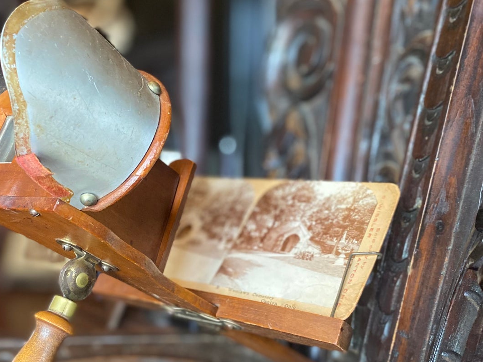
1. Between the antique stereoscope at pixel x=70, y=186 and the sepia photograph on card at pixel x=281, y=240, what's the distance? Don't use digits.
one hundred fifty millimetres
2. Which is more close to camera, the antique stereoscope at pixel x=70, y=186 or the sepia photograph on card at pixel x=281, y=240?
the antique stereoscope
